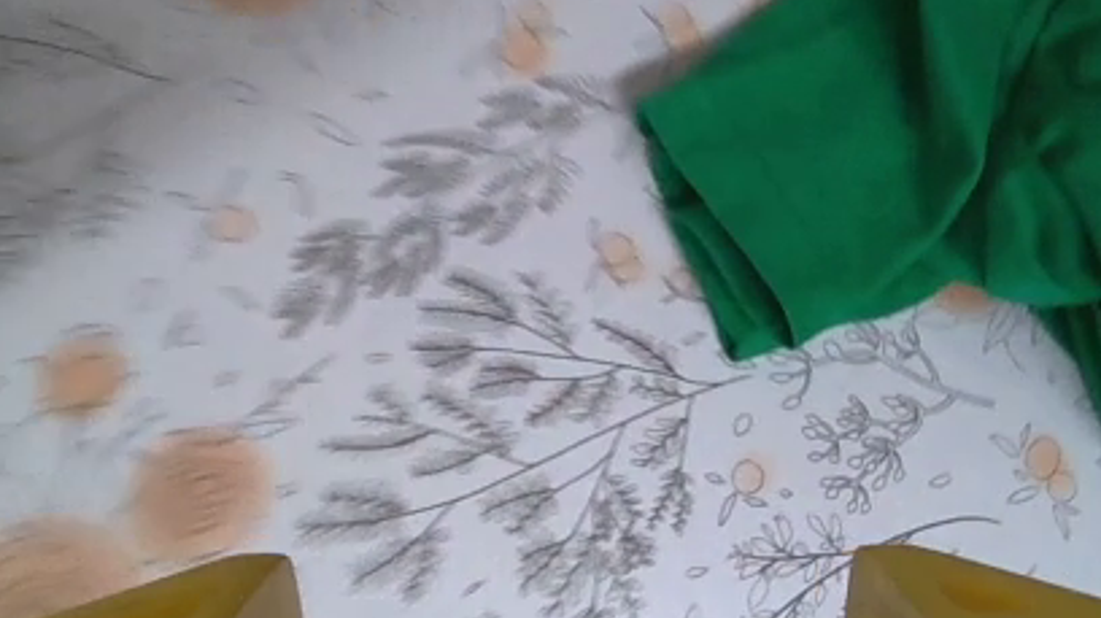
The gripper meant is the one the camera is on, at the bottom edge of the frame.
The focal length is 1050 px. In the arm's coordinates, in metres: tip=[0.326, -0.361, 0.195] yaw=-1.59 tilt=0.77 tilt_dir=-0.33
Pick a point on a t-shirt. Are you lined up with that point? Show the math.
T-shirt: pixel (1086, 103)
Spot straight below the gripper: (373, 541)
Error right in the picture ≈ 0.185 m
Error up in the picture ≈ 0.112 m
Picture right, in the arm's axes = (cos(yaw), sin(yaw)) = (cos(-1.59), sin(-1.59)) = (-0.019, -1.000)
Picture up, in the arm's axes = (-sin(yaw), cos(yaw)) = (1.000, -0.019)
Move = error right × picture right + error up × picture up = 0.185 × (-0.019, -1.000) + 0.112 × (1.000, -0.019) = (0.108, -0.187) m
Target = tip + move = (0.326, -0.361) + (0.108, -0.187) = (0.434, -0.548) m
Distance to move = √(0.108² + (-0.187)²) = 0.216 m
Lined up (within 0.02 m)? 0.216 ≥ 0.02, so no
